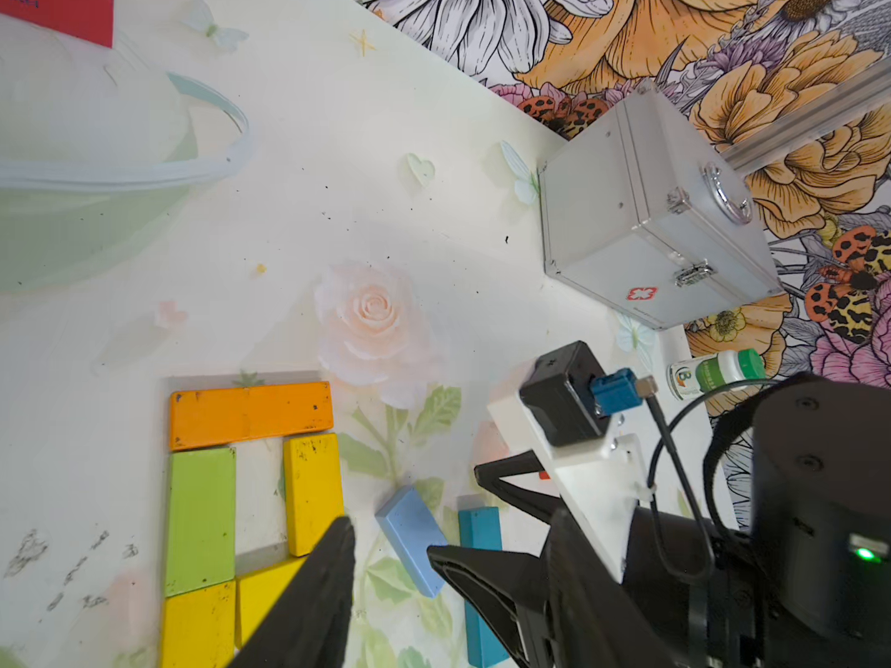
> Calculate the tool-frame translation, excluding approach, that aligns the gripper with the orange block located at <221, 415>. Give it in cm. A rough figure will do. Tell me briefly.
Go 13 cm to the left and 7 cm down.
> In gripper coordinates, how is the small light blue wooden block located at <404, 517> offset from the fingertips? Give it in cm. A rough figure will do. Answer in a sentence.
Move 3 cm to the left, 15 cm down and 13 cm forward.
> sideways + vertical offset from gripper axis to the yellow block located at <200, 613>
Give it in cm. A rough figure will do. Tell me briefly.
Go 12 cm to the left and 13 cm down.
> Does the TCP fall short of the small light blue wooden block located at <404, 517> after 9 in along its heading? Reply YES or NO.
NO.
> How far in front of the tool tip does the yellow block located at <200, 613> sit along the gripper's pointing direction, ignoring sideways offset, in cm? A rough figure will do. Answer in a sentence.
Along where the gripper points, the separation between its tips and the yellow block located at <200, 613> is 5 cm.
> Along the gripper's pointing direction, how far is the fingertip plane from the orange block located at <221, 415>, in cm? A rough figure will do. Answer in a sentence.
Moving straight along its axis, the tool tip reaches the level of the orange block located at <221, 415> after 12 cm.
